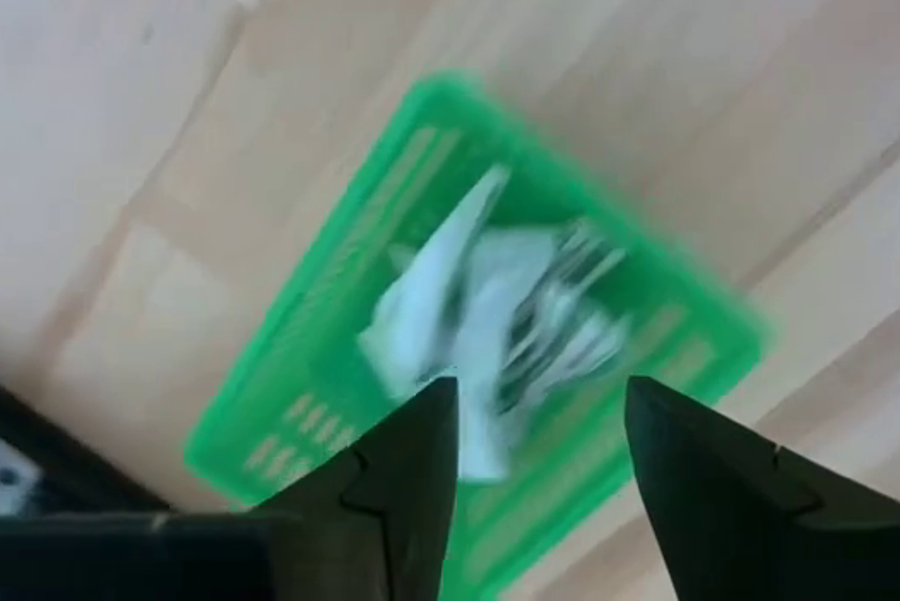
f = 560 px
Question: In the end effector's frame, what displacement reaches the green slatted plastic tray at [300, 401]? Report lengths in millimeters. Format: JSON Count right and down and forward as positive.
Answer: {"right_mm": -85, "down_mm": 57, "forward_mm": 94}

